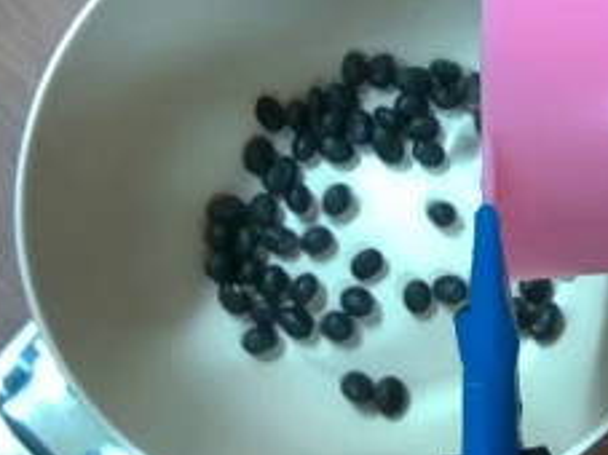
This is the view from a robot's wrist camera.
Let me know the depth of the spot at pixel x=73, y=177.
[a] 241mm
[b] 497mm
[a] 241mm
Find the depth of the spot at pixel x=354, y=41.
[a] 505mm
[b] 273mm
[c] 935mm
[b] 273mm
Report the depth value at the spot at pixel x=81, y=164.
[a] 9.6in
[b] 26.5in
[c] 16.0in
[a] 9.6in
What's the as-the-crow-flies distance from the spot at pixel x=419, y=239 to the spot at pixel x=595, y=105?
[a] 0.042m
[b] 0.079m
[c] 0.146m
[c] 0.146m
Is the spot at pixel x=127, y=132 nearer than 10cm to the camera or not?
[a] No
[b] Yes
[a] No
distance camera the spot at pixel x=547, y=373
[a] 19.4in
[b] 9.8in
[b] 9.8in
